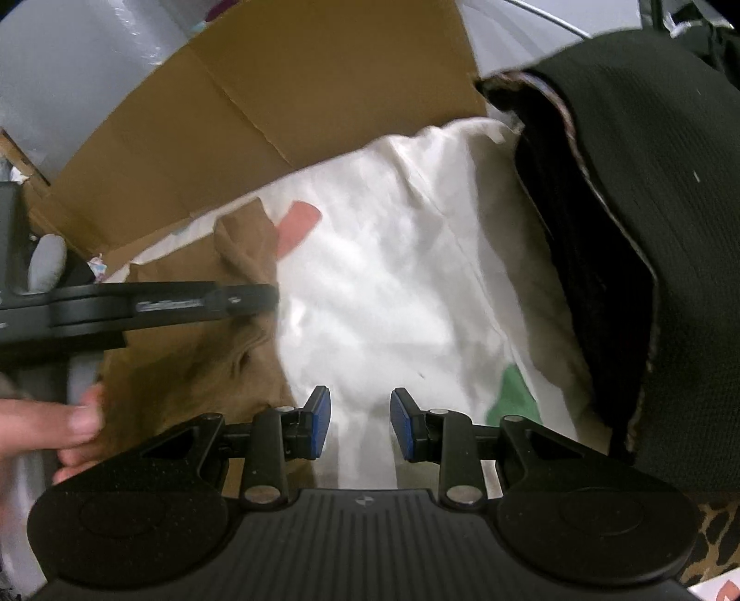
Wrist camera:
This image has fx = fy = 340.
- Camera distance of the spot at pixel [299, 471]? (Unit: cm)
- The picture puts the spot at pixel [299, 471] at a depth of 18.1 cm.
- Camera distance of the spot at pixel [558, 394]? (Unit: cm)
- The picture puts the spot at pixel [558, 394] at a depth of 14.9 cm.
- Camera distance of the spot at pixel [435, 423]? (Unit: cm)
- The picture puts the spot at pixel [435, 423] at a depth of 10.3 cm.
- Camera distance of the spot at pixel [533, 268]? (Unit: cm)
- The picture puts the spot at pixel [533, 268] at a depth of 19.5 cm.
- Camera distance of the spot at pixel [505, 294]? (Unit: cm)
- The picture puts the spot at pixel [505, 294] at a depth of 19.2 cm.
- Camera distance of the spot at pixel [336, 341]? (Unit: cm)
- The picture puts the spot at pixel [336, 341] at a depth of 22.6 cm.
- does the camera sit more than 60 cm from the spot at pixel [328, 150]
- no
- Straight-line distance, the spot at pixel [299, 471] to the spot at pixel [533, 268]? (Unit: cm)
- The segment joining the spot at pixel [299, 471] and the spot at pixel [533, 268] has a length of 18.3 cm.
